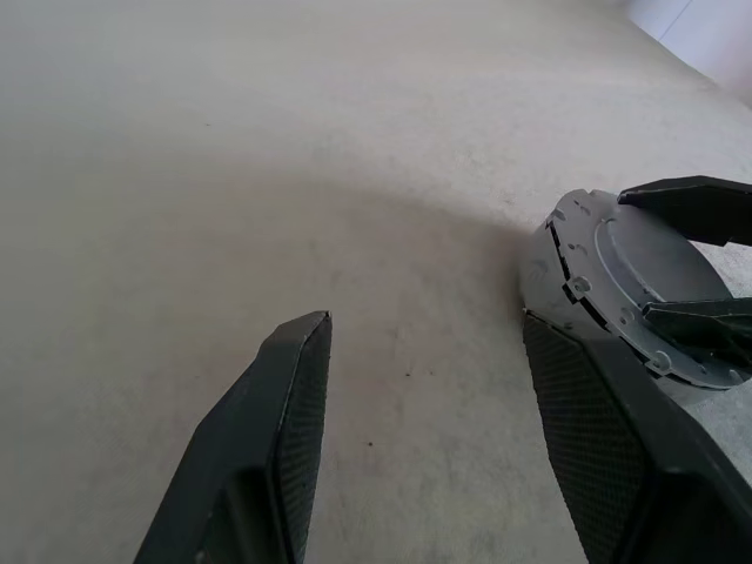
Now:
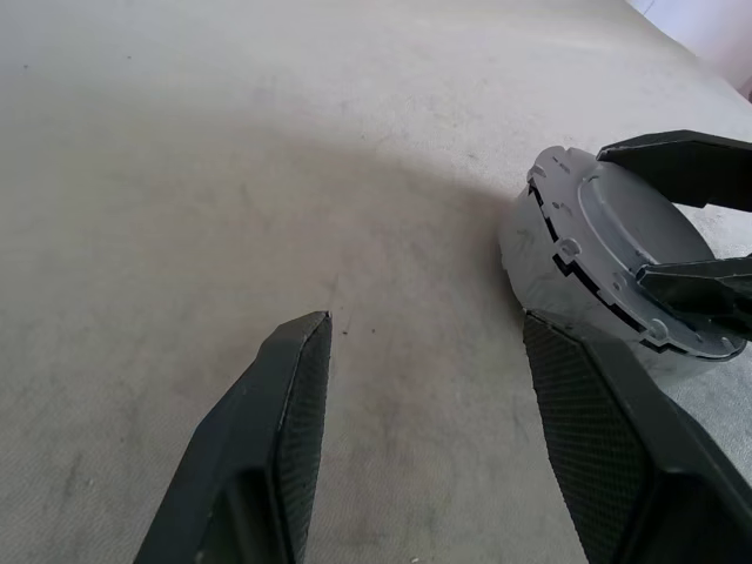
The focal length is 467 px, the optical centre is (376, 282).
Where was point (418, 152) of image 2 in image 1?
[457, 199]
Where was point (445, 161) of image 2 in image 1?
[481, 207]
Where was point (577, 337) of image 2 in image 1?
on the gripper
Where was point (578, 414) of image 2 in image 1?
on the gripper
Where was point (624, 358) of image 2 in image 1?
on the gripper
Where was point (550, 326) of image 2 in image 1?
on the gripper
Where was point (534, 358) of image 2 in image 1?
on the gripper
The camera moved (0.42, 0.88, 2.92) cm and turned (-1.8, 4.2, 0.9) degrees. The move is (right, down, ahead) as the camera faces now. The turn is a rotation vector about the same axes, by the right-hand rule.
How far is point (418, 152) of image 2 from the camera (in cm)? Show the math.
Same point in image 1: (457, 199)
Lens distortion: small
Without the rotation = (457, 199) rotated by (1.8, -4.2, -0.9) degrees = (421, 184)
Disparity in y = 184 - 152 = 32 px
Pixels from centre = 184 - 282 = -98 px
Depth = (focal length × move down - pixels from centre × move ahead) / disparity = (467 × 0.88 - (-98) × 2.92) / 32 = (410.96 - (-286.16)) / 32 = 697.12 / 32 = 21.8 cm
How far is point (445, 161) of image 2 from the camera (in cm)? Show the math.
Same point in image 1: (481, 207)
Lens distortion: small
Without the rotation = (481, 207) rotated by (1.8, -4.2, -0.9) degrees = (445, 192)
Disparity in y = 192 - 161 = 31 px
Pixels from centre = 192 - 282 = -90 px
Depth = (focal length × move down - pixels from centre × move ahead) / disparity = (467 × 0.88 - (-90) × 2.92) / 31 = (410.96 - (-262.8)) / 31 = 673.76 / 31 = 21.7 cm
